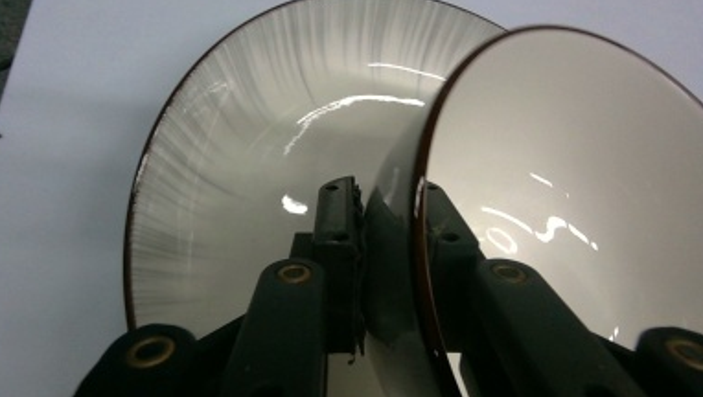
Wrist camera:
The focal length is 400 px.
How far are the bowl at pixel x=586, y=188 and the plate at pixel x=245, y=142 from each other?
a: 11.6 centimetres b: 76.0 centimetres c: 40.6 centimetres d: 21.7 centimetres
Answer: a: 11.6 centimetres
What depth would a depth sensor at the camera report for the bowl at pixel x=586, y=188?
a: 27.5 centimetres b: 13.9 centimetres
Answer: b: 13.9 centimetres
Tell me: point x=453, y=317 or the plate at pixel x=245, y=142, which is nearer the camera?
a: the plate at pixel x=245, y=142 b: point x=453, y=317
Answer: b: point x=453, y=317
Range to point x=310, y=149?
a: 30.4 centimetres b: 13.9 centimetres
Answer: b: 13.9 centimetres
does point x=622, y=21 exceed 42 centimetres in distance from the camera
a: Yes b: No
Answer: b: No
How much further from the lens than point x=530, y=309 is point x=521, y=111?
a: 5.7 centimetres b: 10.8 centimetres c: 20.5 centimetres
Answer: a: 5.7 centimetres
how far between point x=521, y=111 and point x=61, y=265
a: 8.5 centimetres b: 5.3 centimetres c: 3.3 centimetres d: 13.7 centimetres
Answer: d: 13.7 centimetres
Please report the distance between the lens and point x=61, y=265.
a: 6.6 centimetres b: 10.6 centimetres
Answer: b: 10.6 centimetres
